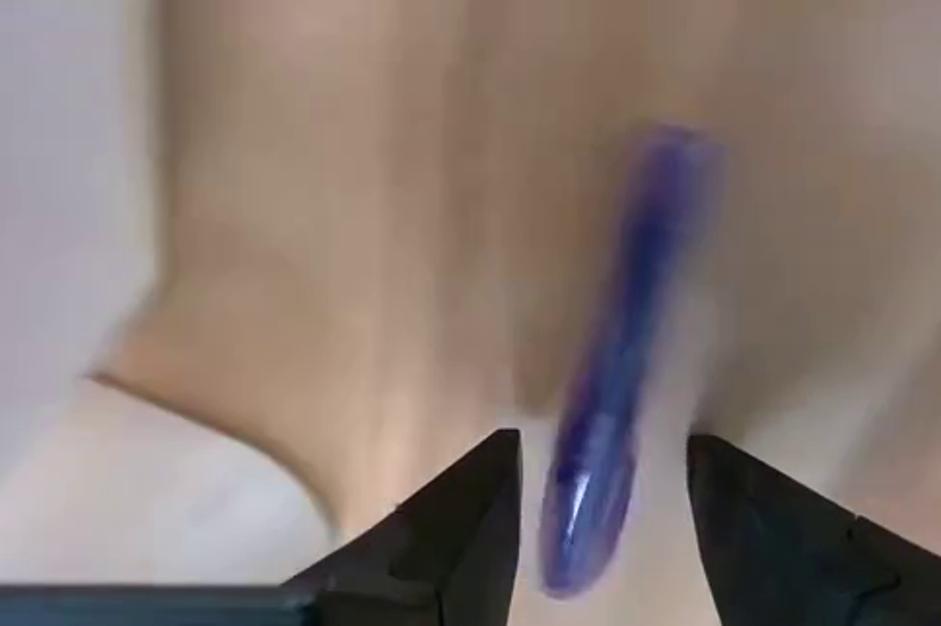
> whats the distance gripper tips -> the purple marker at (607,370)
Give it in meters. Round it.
~0.02 m.
